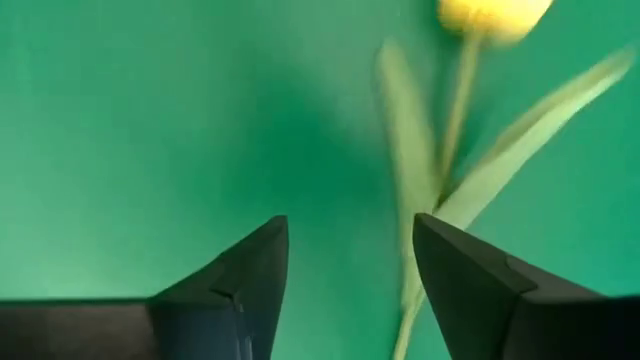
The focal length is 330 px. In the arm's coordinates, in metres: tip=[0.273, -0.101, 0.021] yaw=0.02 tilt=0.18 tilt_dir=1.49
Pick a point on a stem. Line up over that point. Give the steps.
Stem: at (472, 41)
Spot straight below the gripper: (344, 210)
Offset right in the picture ~ 0.048 m
Offset up in the picture ~ 0.067 m
Picture right, in the arm's axes = (cos(yaw), sin(yaw)) = (cos(0.02), sin(0.02)) = (1.000, 0.020)
Picture up, in the arm's axes = (-sin(yaw), cos(yaw)) = (-0.020, 1.000)
Move = offset right * picture right + offset up * picture up = 0.048 * (1.000, 0.020) + 0.067 * (-0.020, 1.000) = (0.047, 0.068) m
Target = tip + move = (0.273, -0.101) + (0.047, 0.068) = (0.320, -0.033) m
Distance to move = sqrt(0.047**2 + 0.068**2) = 0.083 m
Lined up before moving (within 0.02 m)? 0.083 >= 0.02, so no
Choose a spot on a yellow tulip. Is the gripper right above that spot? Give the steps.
Yellow tulip: at (503, 19)
Spot straight below the gripper: (344, 210)
Offset right in the picture ~ 0.054 m
Offset up in the picture ~ 0.073 m
Picture right, in the arm's axes = (cos(yaw), sin(yaw)) = (cos(0.02), sin(0.02)) = (1.000, 0.020)
Picture up, in the arm's axes = (-sin(yaw), cos(yaw)) = (-0.020, 1.000)
Move = offset right * picture right + offset up * picture up = 0.054 * (1.000, 0.020) + 0.073 * (-0.020, 1.000) = (0.053, 0.074) m
Target = tip + move = (0.273, -0.101) + (0.053, 0.074) = (0.326, -0.027) m
Distance to move = sqrt(0.053**2 + 0.074**2) = 0.091 m
Lined up (within 0.02 m)? 0.091 >= 0.02, so no
